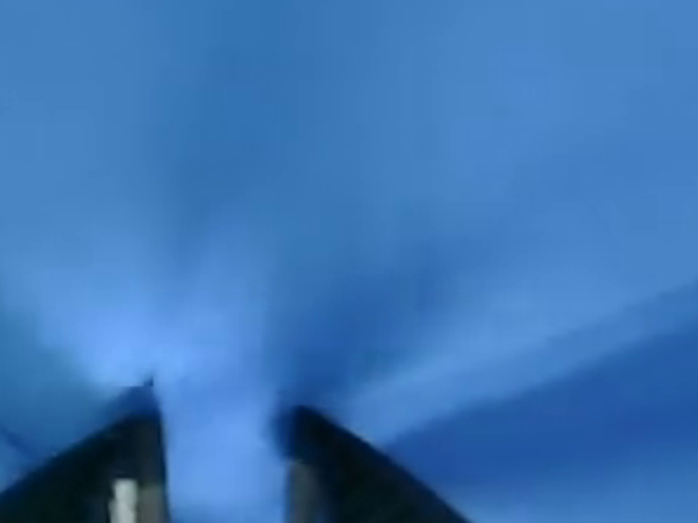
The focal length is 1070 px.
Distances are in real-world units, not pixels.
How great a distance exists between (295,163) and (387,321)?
0.090 feet

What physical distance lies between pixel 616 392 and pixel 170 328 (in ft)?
0.21

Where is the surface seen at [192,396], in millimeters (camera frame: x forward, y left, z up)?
(134, 20, -17)

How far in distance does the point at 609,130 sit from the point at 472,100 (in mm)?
19

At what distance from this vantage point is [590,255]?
0.465 feet

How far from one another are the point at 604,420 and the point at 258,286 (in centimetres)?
5.5

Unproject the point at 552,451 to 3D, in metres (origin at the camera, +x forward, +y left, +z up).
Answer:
(0.151, -0.027, -0.026)

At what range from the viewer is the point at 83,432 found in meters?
0.13

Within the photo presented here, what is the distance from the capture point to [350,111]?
0.396ft

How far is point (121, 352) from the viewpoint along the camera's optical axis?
128 millimetres

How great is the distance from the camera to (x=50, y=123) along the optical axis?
110 mm

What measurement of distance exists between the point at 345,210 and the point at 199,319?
0.072ft

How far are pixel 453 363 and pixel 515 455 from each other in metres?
0.02

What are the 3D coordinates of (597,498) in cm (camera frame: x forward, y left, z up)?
(15.6, -3.4, -3.3)

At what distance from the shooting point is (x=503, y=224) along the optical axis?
5.33 inches

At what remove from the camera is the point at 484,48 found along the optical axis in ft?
0.40

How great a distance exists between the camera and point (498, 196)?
13.3 centimetres

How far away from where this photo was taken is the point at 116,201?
117 mm
